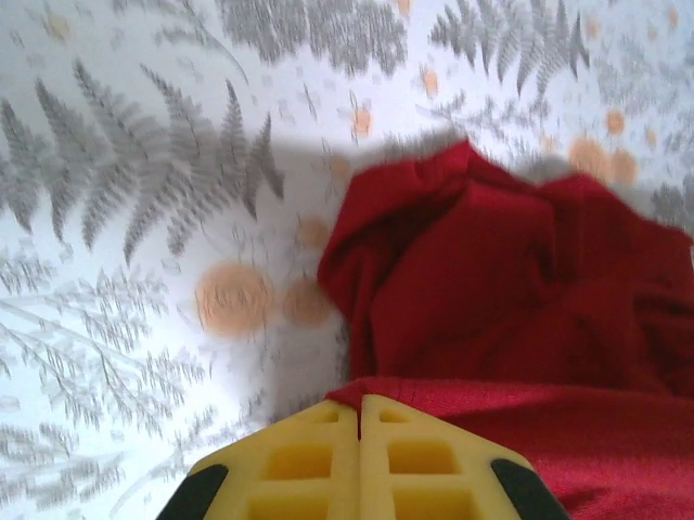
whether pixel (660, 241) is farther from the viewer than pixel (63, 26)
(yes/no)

yes

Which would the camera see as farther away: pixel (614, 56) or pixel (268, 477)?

pixel (614, 56)

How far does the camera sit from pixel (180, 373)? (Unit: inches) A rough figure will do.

about 8 in

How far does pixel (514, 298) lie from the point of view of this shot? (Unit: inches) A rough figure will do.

about 10 in

